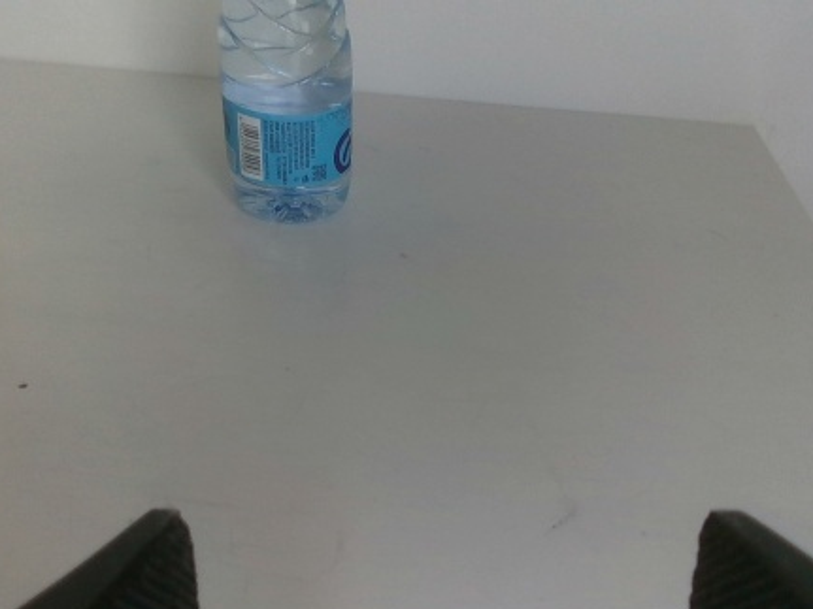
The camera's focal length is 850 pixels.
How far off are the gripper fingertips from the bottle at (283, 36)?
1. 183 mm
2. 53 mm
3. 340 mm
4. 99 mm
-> 3
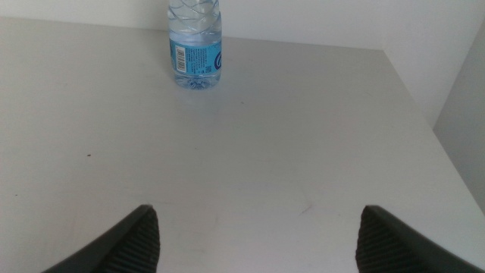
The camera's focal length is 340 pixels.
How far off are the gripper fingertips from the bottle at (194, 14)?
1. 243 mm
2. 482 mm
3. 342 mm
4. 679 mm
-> 3
